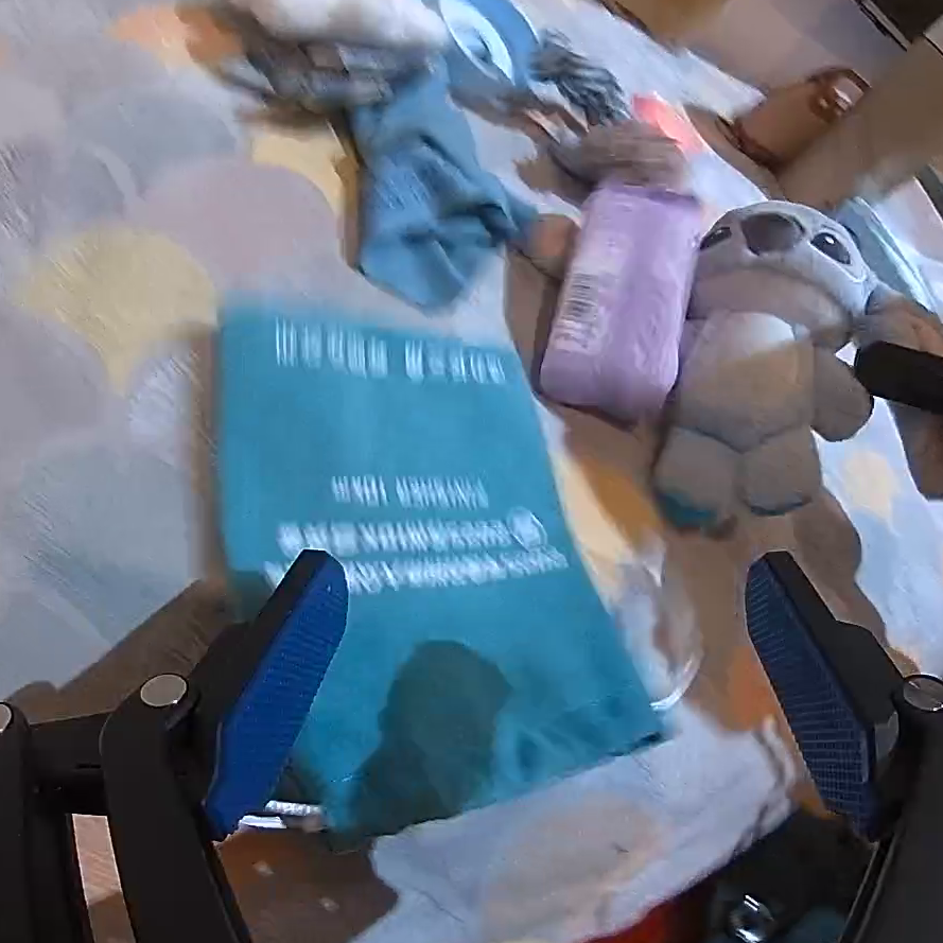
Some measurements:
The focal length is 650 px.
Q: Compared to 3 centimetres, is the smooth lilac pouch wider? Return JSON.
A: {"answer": true}
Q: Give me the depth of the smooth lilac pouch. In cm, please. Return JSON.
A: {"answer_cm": 20.2}
